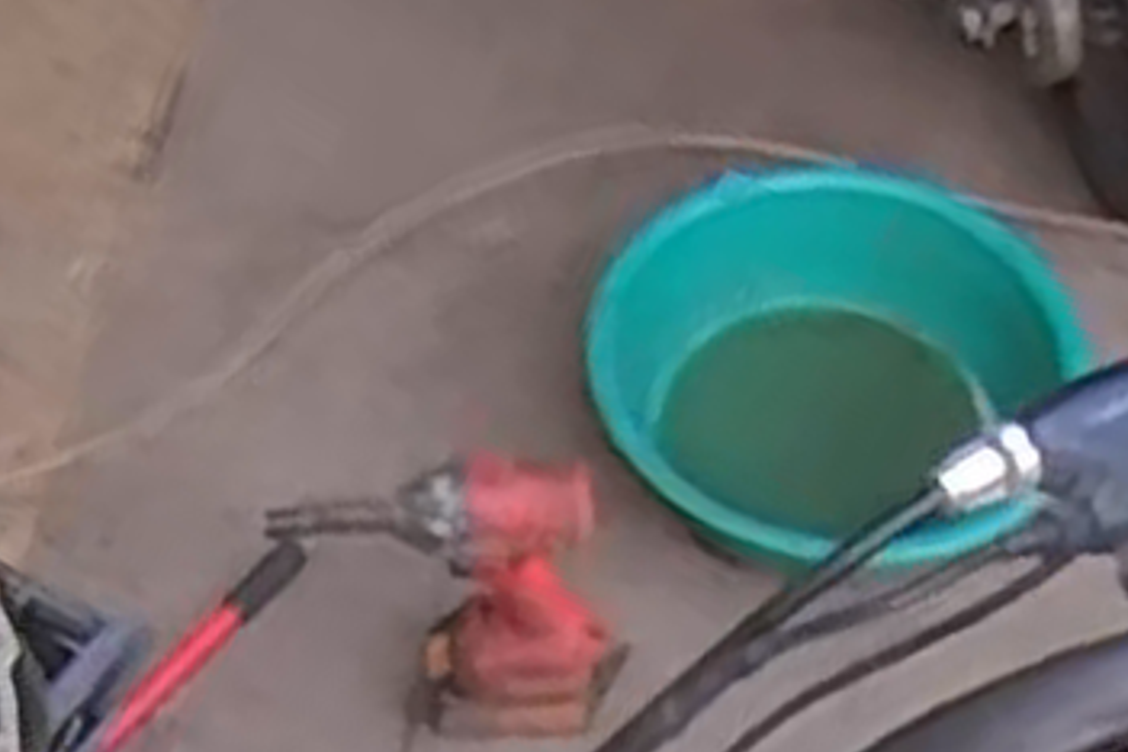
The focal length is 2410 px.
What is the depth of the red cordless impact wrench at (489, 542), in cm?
159.4
